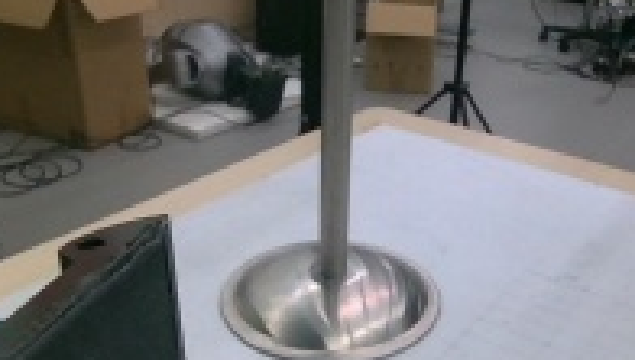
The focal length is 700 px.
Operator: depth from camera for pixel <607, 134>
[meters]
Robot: 2.591m
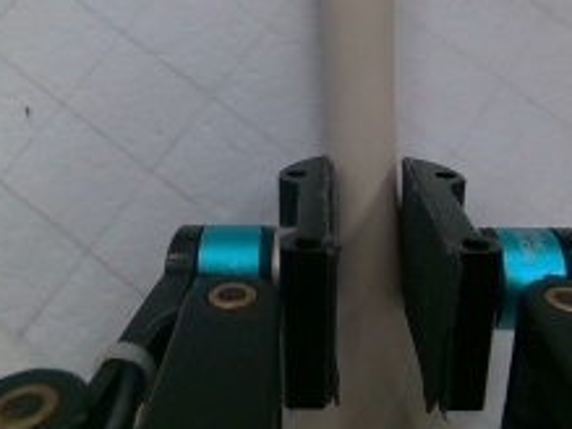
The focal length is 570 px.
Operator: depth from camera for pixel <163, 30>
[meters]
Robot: 0.118m
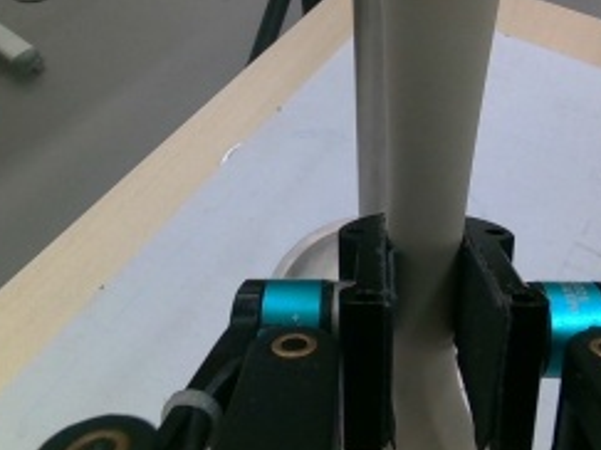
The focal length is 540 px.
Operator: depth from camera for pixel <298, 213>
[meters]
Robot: 0.399m
